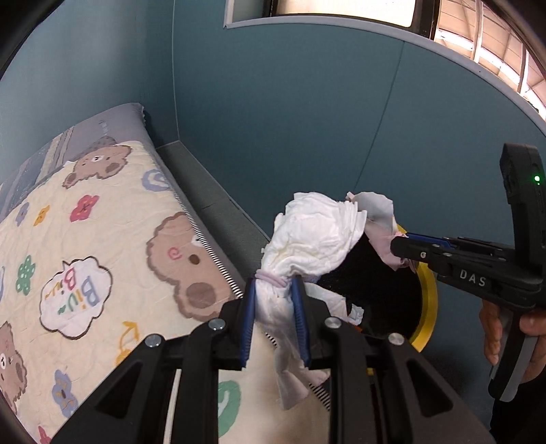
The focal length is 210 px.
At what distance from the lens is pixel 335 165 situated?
0.492m

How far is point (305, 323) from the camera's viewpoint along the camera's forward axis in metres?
0.078

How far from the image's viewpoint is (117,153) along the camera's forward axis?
427 millimetres

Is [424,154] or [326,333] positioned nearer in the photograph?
[326,333]

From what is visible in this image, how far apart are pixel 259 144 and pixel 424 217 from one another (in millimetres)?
582

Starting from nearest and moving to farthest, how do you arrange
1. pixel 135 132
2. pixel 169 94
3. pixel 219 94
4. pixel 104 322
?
pixel 104 322 → pixel 135 132 → pixel 219 94 → pixel 169 94

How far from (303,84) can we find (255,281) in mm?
524

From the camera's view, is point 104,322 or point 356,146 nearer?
point 104,322

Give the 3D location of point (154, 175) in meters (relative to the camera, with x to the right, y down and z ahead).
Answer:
(-0.261, -0.126, 0.399)

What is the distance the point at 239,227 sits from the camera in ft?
3.278

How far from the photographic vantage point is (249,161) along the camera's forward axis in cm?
80.4

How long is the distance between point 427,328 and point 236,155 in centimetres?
89.0

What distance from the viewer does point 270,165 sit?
2.325 ft

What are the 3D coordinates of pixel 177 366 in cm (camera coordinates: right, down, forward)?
(-3.7, 5.3, 6.3)

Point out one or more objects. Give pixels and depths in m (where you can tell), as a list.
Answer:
- masks (379,208): 0.177 m
- cream bear-print quilt (89,246)
- crumpled white diaper (314,239): 0.124 m
- bin (430,301): 0.243 m

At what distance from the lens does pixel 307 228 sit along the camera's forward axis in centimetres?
12.6

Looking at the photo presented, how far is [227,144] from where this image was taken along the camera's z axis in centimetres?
89.7

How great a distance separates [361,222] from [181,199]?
1.170ft
